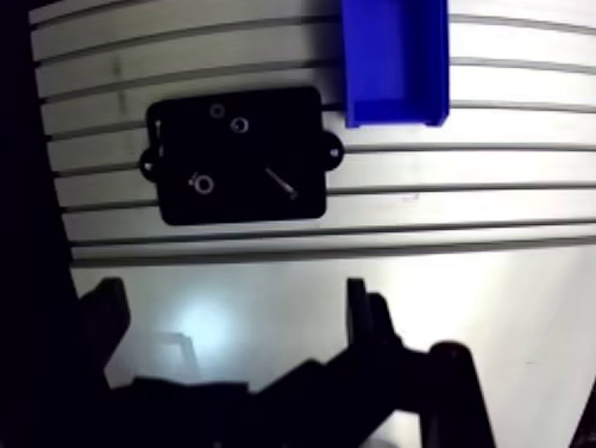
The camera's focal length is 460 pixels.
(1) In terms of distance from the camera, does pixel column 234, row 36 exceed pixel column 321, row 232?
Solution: nope
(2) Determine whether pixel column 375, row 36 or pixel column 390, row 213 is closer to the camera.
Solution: pixel column 375, row 36
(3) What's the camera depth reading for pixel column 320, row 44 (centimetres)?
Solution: roughly 47.4 cm
